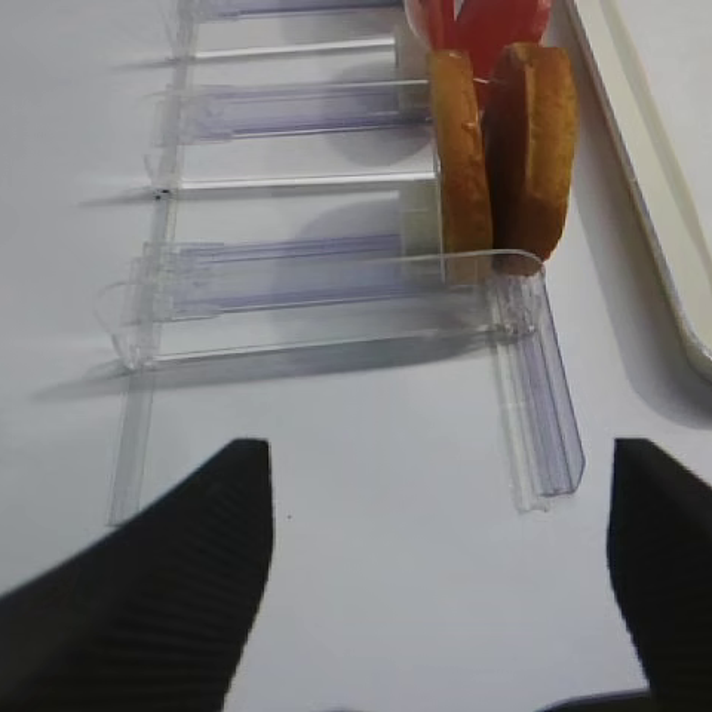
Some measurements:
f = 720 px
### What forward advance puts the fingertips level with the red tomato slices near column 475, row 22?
30.2 cm

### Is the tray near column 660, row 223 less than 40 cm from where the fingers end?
yep

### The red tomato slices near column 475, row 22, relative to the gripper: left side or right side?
right

